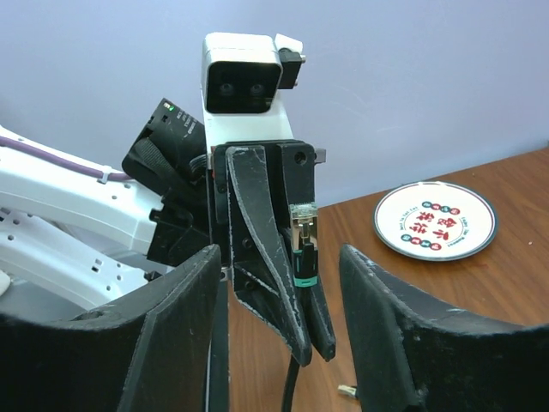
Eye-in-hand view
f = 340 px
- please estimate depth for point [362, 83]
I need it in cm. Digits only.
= 58.6
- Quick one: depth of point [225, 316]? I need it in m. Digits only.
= 0.557
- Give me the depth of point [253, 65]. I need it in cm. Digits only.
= 18.2
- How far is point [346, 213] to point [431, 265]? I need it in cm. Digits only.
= 19.6
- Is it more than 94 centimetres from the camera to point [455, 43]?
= No.
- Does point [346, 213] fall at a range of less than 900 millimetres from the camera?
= Yes.
